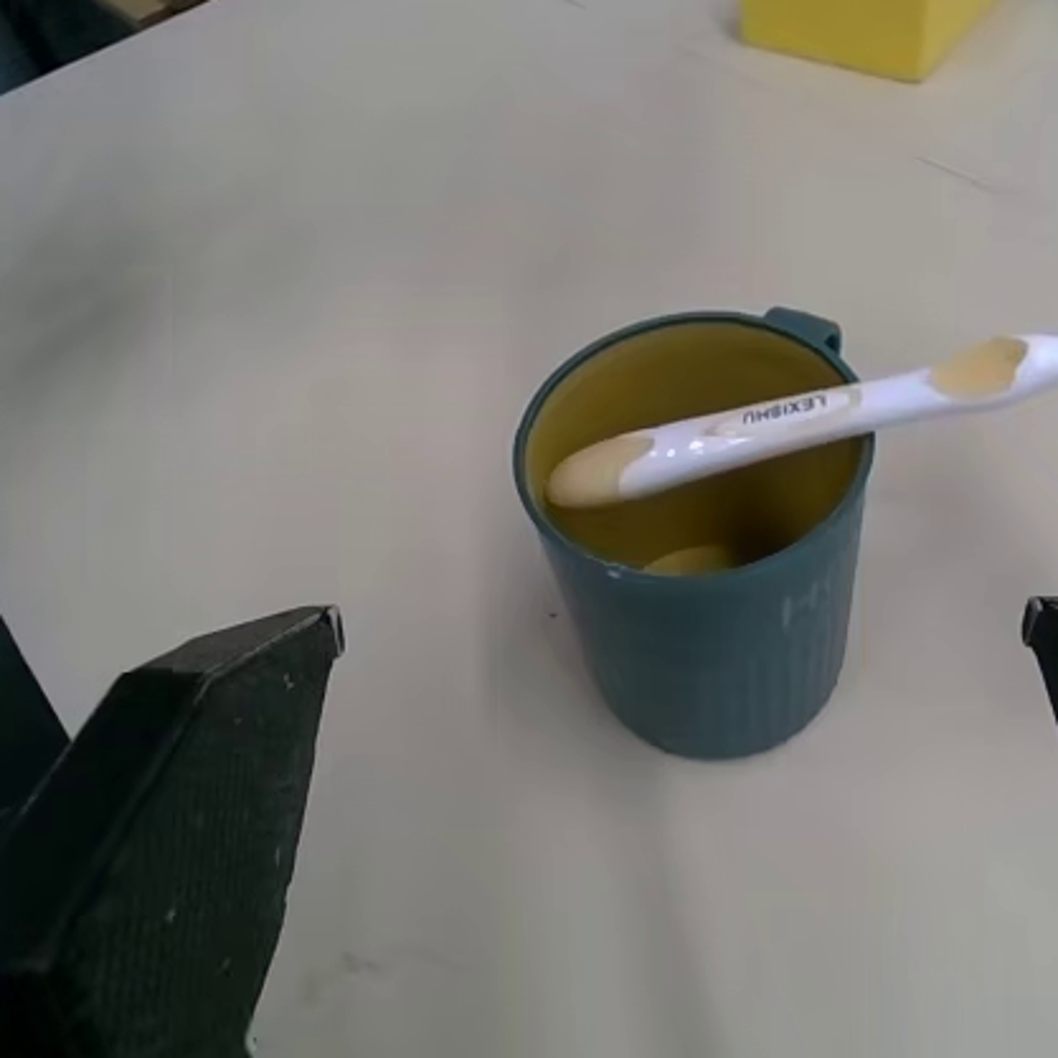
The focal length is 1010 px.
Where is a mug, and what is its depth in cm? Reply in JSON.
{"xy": [706, 592], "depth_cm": 20.5}
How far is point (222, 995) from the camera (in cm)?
7.2
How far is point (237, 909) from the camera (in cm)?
7.6
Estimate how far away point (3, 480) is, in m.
0.36
